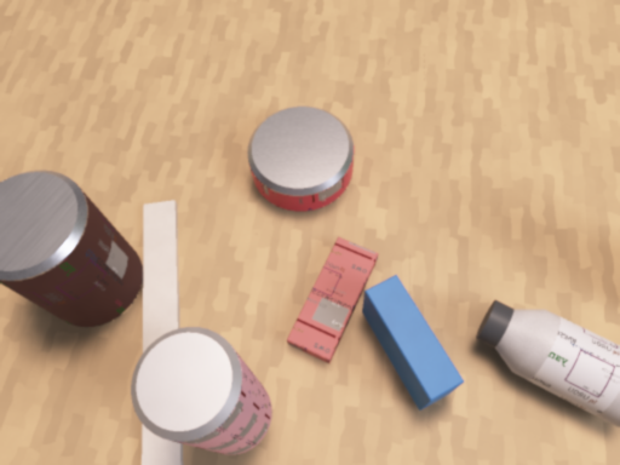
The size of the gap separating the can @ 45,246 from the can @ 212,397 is 9 cm.
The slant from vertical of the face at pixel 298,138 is 90°.
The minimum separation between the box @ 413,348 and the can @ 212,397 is 9 cm.
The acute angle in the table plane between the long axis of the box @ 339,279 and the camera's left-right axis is 64°.
